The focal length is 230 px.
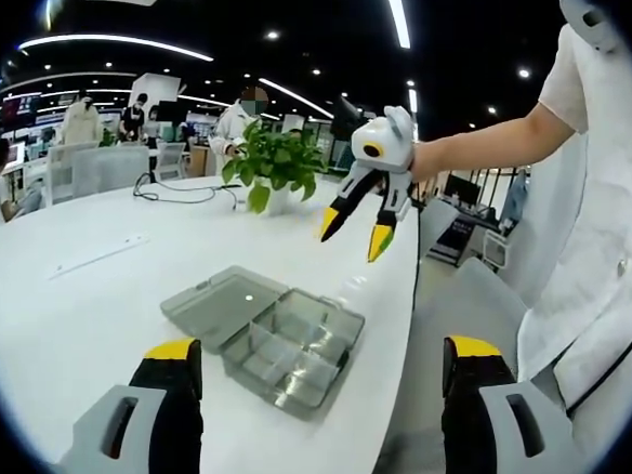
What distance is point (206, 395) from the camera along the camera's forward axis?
0.174 meters

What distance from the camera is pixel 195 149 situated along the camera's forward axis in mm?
3949

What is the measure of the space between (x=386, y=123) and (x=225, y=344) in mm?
317

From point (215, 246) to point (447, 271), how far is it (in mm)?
2681

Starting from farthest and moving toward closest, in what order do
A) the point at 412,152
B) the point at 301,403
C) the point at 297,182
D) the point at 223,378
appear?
the point at 297,182 → the point at 412,152 → the point at 223,378 → the point at 301,403

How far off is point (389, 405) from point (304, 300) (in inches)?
7.35

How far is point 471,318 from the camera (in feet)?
0.809

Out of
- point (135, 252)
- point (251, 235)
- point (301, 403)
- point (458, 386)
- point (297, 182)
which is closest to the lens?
point (458, 386)

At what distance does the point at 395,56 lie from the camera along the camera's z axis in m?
2.703

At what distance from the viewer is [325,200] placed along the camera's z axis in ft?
3.753

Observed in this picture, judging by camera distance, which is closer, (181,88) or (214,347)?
(214,347)

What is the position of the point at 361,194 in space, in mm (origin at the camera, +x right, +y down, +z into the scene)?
(66, -61, 317)

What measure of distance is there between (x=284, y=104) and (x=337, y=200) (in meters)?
5.954

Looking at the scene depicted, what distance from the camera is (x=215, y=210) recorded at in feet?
2.280

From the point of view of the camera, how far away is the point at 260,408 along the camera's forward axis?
0.588ft

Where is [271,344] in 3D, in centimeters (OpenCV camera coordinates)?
(-5.1, 12.1, 23.3)

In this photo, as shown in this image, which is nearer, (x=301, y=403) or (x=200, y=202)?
(x=301, y=403)

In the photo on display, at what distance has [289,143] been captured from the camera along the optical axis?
668mm

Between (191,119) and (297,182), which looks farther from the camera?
(191,119)

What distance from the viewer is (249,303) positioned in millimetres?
301

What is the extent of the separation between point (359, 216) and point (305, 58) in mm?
4025

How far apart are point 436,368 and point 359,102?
5.522m

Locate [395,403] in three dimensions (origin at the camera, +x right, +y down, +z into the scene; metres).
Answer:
(0.100, 0.210, 0.219)
